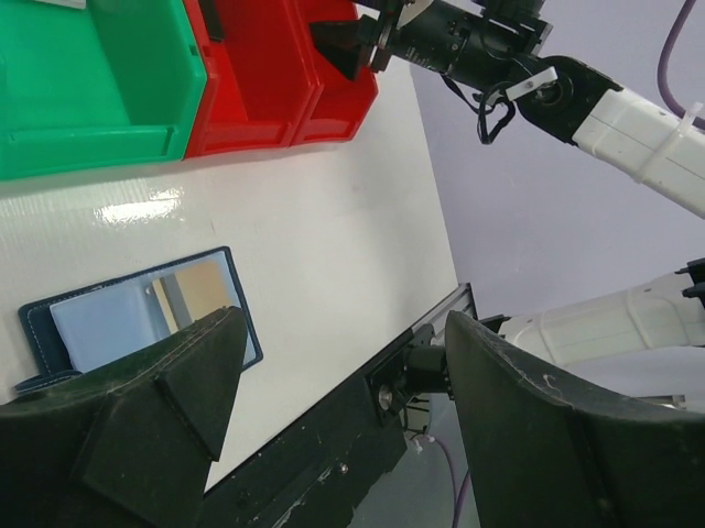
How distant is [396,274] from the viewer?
60.9cm

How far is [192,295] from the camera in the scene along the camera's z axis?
1.049 feet

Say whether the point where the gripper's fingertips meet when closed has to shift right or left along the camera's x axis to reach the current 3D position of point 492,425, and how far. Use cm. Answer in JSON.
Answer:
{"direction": "right", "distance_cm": 3.4}

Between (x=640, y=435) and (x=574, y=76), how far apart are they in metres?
0.388

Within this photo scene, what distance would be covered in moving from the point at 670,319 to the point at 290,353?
0.357m

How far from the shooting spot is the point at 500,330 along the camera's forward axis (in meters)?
0.508

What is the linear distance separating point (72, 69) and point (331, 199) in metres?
0.278

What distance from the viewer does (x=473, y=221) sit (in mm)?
803

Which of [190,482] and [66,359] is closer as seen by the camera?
[190,482]

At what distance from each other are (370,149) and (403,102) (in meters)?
0.171

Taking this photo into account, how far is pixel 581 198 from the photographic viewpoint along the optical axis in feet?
2.315

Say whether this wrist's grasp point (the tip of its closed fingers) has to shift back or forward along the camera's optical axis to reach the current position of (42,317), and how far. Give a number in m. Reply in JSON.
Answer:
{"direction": "forward", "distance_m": 0.088}

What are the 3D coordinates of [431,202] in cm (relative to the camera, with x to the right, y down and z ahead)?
(12.9, -11.4, 75.4)

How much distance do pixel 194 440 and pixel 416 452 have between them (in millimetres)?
537

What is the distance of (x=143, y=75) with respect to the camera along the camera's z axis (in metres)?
0.280

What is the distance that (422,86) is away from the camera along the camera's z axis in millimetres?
784

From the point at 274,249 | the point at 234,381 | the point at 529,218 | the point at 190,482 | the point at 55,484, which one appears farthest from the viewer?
the point at 529,218

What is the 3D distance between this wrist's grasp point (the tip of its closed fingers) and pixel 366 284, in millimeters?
390

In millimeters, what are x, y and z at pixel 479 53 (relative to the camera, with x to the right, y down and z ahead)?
(105, -185, 369)

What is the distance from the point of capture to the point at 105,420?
0.224ft

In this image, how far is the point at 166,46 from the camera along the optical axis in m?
0.264

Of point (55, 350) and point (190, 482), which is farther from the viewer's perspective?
point (55, 350)

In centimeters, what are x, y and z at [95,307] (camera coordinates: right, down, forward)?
(-16.0, 2.4, 26.0)

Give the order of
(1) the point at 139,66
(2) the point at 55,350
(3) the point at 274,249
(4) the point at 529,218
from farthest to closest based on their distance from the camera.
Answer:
(4) the point at 529,218 → (3) the point at 274,249 → (1) the point at 139,66 → (2) the point at 55,350

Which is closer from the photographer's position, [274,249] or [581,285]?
[274,249]

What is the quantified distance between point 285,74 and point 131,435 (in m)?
0.352

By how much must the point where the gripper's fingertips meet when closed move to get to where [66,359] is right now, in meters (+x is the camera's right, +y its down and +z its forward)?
(-0.162, 0.036, 0.095)
